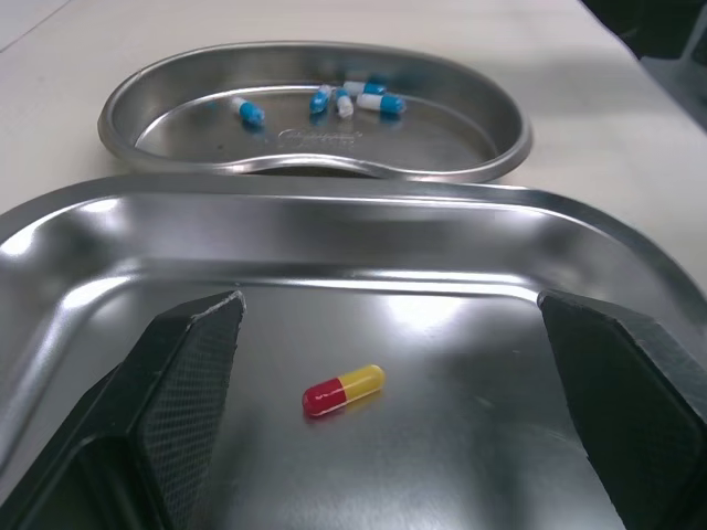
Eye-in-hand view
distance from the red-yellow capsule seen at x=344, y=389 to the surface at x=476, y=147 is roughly 14cm
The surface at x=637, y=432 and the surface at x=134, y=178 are 15cm apart.
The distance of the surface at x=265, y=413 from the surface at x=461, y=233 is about 8cm.
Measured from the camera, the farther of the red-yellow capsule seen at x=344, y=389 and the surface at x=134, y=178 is the surface at x=134, y=178.
